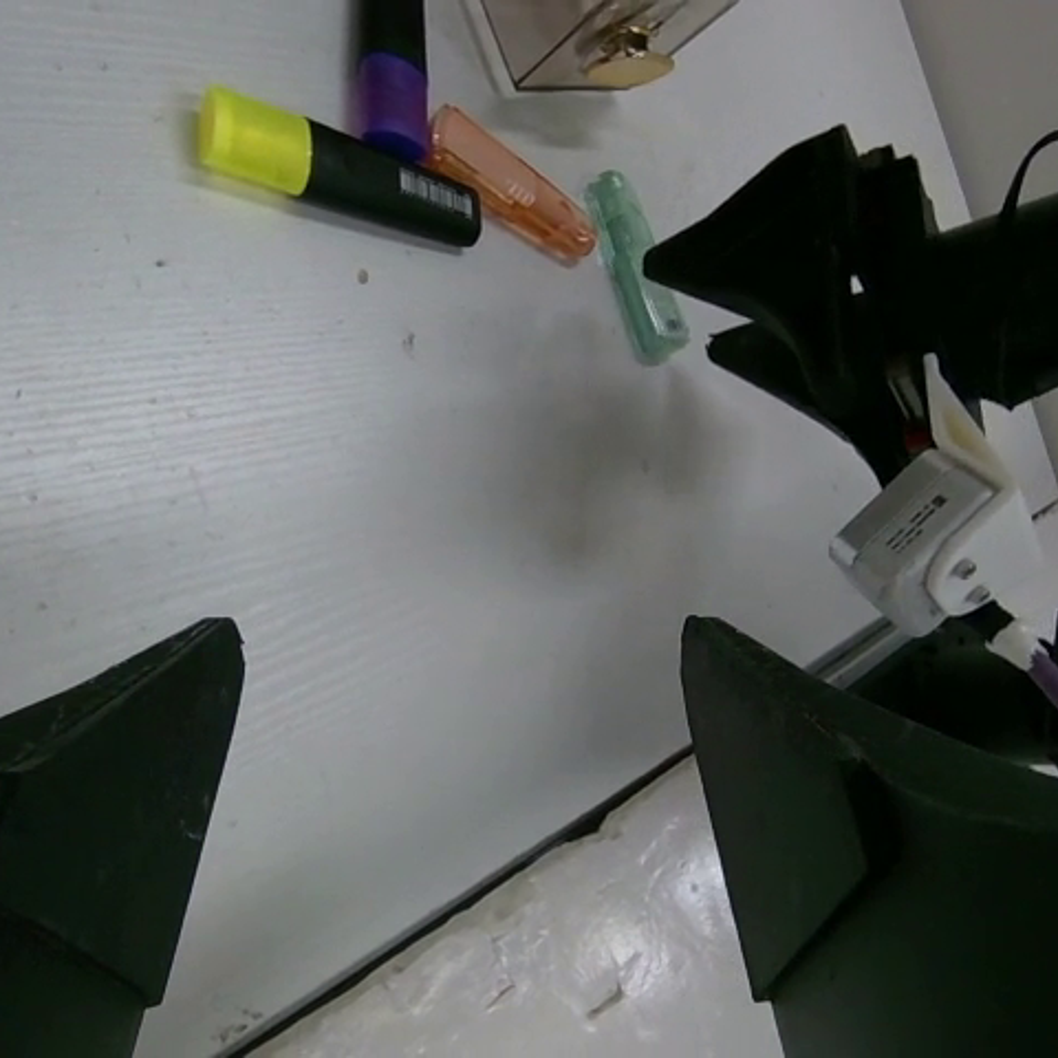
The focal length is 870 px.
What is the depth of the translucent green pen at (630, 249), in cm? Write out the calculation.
Real size ≈ 8.6 cm
Edges: (604, 173), (667, 358)
Size in pixels = sqrt((667 - 604)^2 + (358 - 173)^2) = 195 px
Distance = focal length * real size / size in pixels = 870 * 8.6 / 195 = 38.4 cm
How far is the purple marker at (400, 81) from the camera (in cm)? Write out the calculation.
Real size ≈ 2.6 cm
Edges: (358, 81), (426, 81)
Size in pixels = 426 - 358 = 68 px
Distance = focal length * real size / size in pixels = 870 * 2.6 / 68 = 33.3 cm
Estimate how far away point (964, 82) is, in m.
0.64
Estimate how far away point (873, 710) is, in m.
0.10
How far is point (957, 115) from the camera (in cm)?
65.2
